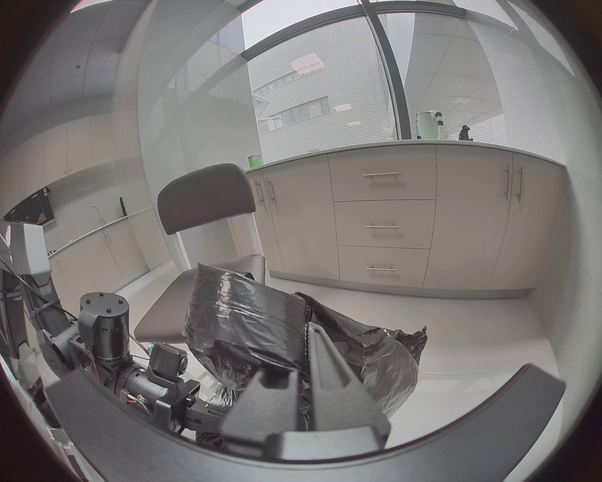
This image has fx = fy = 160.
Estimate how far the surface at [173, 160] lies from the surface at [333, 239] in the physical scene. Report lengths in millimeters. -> ~1034 mm
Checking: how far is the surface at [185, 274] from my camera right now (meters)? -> ~0.552 m
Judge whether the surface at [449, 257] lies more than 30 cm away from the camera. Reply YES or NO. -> YES
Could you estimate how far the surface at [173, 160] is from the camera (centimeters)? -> ~74.1 cm
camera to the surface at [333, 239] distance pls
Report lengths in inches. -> ~32.5 in
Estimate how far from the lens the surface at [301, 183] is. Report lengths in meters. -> ~0.775 m
